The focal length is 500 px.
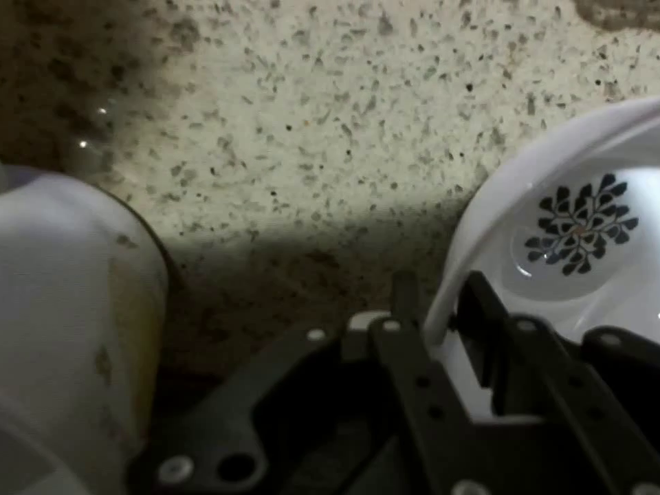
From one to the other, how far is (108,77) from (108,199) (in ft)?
0.126

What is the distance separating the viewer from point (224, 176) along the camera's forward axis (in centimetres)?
17.3

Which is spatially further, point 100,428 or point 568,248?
point 568,248

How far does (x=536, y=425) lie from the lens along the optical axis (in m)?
0.095

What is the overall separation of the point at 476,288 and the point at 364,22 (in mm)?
87

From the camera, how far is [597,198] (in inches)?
7.01

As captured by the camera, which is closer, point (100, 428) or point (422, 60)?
point (100, 428)

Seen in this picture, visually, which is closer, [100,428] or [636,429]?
[636,429]

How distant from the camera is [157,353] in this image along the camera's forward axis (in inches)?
6.21

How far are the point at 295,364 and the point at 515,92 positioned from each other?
11.6 cm

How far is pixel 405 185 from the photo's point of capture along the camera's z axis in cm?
17.9

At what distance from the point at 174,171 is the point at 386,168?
0.236ft

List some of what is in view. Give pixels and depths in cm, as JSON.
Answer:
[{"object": "small deep white bowl", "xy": [647, 275], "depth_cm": 19.3}]

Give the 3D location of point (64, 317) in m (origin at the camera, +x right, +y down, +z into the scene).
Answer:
(-0.059, 0.016, 0.115)

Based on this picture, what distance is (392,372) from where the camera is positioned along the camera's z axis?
101 mm

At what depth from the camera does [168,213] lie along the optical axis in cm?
18.0

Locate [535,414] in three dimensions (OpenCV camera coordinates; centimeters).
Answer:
(4.2, 3.4, 10.2)

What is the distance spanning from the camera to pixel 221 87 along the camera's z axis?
0.158 metres
